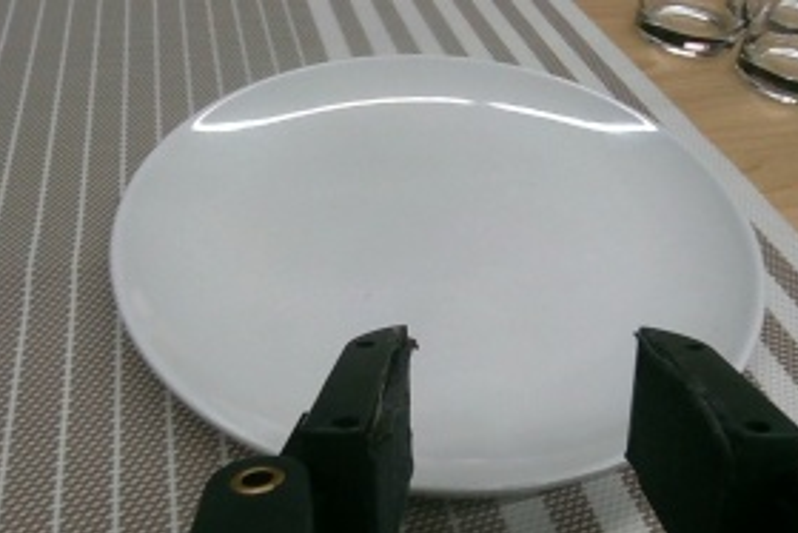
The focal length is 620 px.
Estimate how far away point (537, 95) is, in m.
0.33
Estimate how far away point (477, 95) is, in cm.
32.8
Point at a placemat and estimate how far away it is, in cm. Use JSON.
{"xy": [35, 454], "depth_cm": 18.2}
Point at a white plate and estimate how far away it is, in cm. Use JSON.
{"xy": [443, 195], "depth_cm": 29.1}
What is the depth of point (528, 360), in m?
0.24
